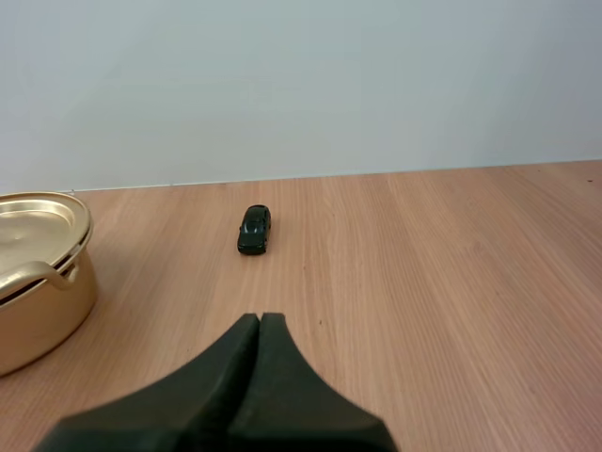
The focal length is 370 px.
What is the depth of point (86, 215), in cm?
29.9
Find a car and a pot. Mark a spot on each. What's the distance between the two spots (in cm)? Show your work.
Car: at (255, 228), depth ≈ 36.5 cm
Pot: at (38, 273), depth ≈ 22.4 cm
Offset across the image ≈ 12.0 cm
Depth offset = 36.5 - 22.4 = 14.1 cm
Straight-line distance = √(offset across the image² + depth offset²) = √(12.0² + 14.1²) = 18.5 cm
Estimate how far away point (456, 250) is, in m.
0.34
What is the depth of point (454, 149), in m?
0.47
